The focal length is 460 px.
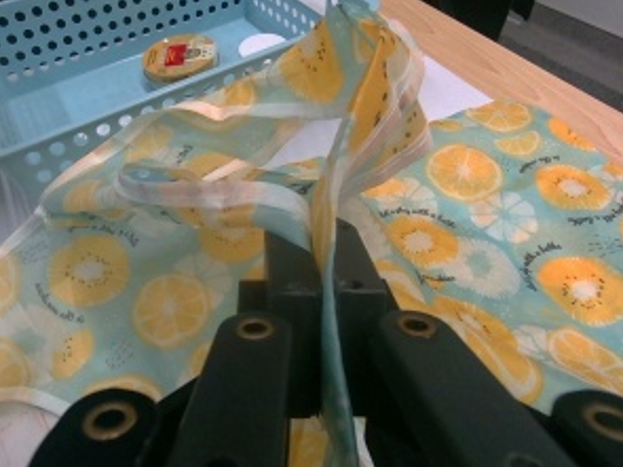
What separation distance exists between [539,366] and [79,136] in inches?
11.31

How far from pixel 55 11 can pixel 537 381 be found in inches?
18.17

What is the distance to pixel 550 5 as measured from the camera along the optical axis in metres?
1.71

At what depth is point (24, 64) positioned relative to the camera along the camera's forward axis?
39.8cm

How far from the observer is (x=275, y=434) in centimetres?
5.2

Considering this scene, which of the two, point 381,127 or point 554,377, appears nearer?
point 381,127

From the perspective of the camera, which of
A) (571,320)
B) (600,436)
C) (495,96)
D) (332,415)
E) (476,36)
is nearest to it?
(600,436)

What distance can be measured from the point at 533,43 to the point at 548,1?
170 millimetres

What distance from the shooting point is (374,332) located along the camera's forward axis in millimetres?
74

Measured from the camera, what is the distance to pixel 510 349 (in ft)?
0.83

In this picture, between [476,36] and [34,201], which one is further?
[476,36]

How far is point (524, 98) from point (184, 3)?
0.34 meters

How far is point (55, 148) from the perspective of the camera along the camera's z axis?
0.852 ft

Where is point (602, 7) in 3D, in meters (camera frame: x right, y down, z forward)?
(0.934, -0.731, 1.565)

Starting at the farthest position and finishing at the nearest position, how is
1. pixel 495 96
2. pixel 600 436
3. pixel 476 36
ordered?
pixel 476 36
pixel 495 96
pixel 600 436

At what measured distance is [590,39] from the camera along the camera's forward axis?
63.96 inches

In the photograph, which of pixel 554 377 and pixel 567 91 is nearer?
pixel 554 377

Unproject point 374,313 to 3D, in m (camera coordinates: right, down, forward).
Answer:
(0.011, 0.014, 0.081)

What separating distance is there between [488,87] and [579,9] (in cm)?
152.4

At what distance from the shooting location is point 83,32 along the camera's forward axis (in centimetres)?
41.6

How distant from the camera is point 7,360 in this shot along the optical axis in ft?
0.78

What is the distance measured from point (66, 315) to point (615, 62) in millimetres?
1854

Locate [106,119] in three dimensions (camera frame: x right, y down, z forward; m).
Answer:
(-0.124, -0.069, 0.265)
